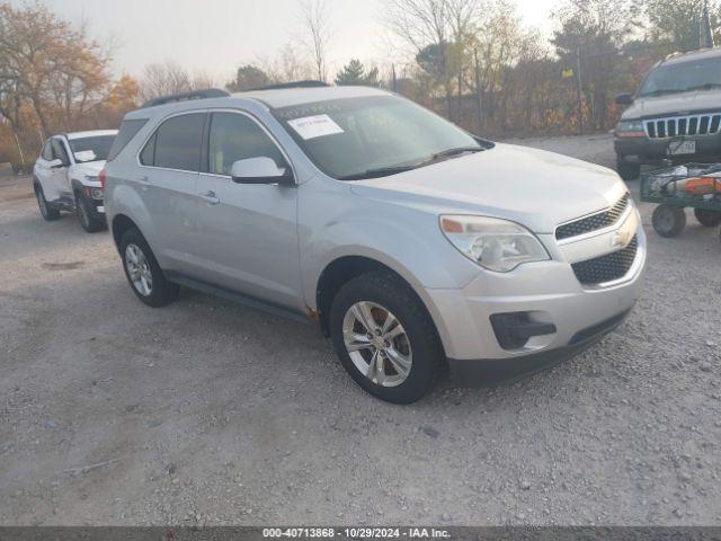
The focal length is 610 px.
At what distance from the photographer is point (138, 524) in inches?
110

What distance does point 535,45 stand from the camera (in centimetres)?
1683

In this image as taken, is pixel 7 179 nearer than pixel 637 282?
No

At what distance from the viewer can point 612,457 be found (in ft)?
9.39

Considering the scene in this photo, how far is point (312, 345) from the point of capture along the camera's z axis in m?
4.52

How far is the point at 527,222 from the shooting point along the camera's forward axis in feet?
9.94

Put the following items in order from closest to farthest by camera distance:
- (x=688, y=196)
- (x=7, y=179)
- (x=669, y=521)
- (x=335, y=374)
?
(x=669, y=521) → (x=335, y=374) → (x=688, y=196) → (x=7, y=179)

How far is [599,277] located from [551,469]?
1.03 m

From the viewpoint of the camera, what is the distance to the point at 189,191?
4.62 m

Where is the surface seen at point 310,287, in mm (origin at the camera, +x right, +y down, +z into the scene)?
(-310, 108, 3766)

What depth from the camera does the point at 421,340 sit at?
10.4 feet

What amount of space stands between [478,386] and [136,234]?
12.0ft

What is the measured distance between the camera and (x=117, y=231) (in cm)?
584

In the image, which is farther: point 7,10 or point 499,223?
point 7,10

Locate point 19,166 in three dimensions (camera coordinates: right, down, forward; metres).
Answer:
(-15.69, -4.80, 28.02)

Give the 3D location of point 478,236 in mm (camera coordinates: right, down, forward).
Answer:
(586, -171, 3027)

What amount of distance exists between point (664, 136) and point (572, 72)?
807cm

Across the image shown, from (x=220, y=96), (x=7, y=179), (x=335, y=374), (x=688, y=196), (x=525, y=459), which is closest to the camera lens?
(x=525, y=459)

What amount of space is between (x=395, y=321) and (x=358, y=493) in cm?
93

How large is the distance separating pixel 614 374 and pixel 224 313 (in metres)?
3.29

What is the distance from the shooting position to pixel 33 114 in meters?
29.1

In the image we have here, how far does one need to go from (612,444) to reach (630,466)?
176 mm

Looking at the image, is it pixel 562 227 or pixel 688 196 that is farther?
pixel 688 196
